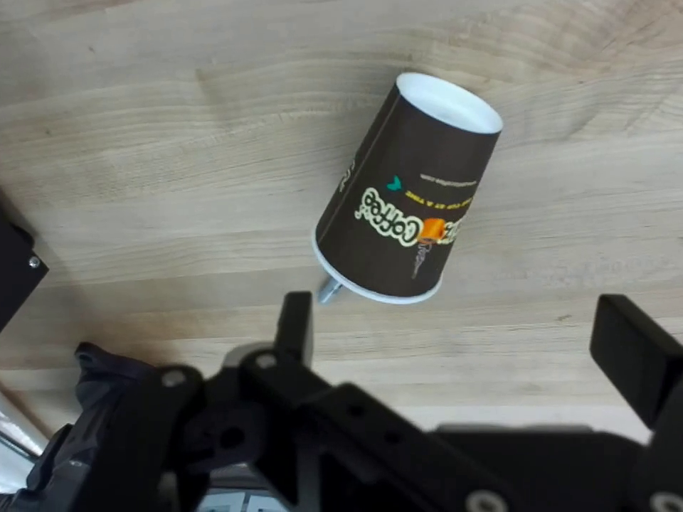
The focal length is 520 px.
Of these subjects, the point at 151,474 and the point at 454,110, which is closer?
the point at 151,474

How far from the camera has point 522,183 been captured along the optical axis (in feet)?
1.089

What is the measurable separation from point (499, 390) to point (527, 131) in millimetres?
282

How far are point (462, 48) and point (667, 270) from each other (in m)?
0.222

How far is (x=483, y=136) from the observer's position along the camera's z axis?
0.853ft

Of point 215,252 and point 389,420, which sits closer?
point 389,420

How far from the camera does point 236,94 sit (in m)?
0.320

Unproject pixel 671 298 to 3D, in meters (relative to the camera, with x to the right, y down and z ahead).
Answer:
(0.245, 0.031, 0.381)

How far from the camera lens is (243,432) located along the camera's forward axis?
115 millimetres

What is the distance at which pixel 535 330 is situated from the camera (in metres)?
0.429

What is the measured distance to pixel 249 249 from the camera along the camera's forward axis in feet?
1.359

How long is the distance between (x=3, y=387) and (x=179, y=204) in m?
0.438

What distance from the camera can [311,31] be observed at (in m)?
0.285

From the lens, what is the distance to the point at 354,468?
0.273 feet

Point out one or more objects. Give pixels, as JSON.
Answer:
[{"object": "marker", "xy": [330, 290]}]

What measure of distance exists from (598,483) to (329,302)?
14.41 inches

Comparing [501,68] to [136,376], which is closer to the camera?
[501,68]

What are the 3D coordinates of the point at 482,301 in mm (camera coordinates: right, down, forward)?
(113, 36, 414)
